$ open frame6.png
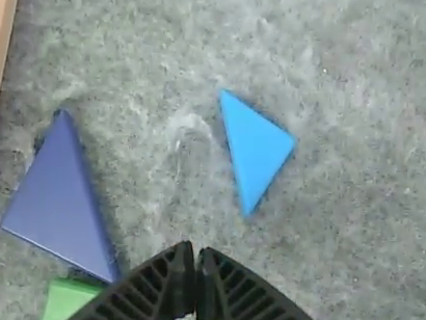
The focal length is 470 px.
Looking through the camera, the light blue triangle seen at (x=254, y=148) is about 17 centimeters away.
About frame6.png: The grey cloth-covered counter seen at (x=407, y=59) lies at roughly 19 centimeters from the camera.
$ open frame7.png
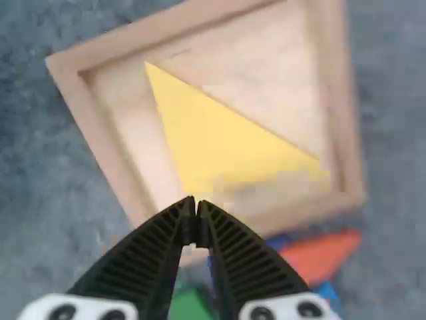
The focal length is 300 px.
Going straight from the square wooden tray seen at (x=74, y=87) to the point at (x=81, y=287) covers 9 centimeters.
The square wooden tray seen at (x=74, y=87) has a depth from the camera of 13 centimeters.
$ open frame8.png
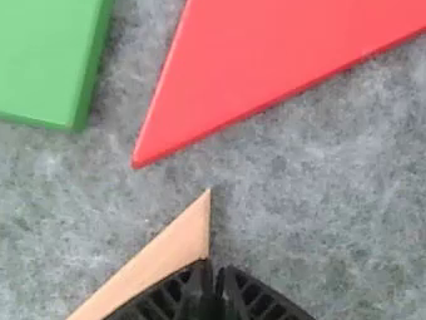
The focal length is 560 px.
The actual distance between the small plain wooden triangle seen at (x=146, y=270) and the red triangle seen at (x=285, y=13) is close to 7 centimeters.
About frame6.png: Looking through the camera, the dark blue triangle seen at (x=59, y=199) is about 17 centimeters away.
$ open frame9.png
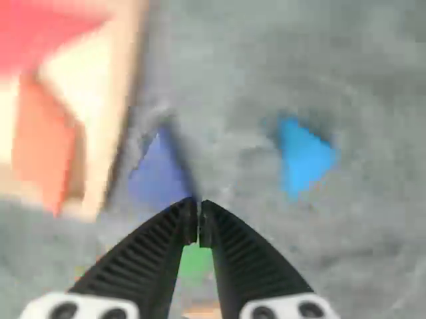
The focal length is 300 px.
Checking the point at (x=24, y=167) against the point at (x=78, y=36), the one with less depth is the point at (x=78, y=36).
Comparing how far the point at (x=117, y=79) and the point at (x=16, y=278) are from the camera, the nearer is the point at (x=117, y=79).
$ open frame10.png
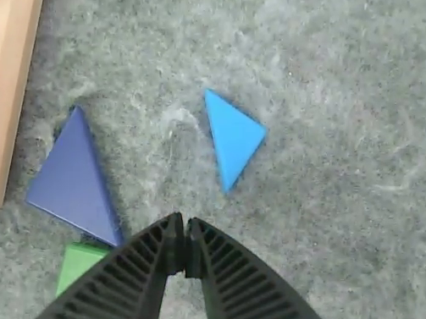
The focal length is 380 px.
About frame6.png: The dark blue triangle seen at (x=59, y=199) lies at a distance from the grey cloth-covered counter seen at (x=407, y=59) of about 15 centimeters.
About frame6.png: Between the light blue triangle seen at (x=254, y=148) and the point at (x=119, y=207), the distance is 6 centimeters.
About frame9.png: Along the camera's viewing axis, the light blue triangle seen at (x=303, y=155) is 15 centimeters out.
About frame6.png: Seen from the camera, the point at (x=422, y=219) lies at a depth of 18 centimeters.
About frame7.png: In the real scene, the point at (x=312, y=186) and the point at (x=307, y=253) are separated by 4 centimeters, point to point.
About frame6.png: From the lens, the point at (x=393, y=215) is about 18 centimeters away.
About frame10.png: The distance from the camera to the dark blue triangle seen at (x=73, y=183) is 17 centimeters.
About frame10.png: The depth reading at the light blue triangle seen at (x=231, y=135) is 18 centimeters.
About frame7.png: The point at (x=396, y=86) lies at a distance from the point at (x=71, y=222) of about 18 centimeters.
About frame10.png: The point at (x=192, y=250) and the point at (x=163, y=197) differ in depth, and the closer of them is the point at (x=192, y=250).
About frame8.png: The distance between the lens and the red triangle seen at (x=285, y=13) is 13 centimeters.
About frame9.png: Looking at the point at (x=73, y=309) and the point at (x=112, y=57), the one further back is the point at (x=112, y=57).
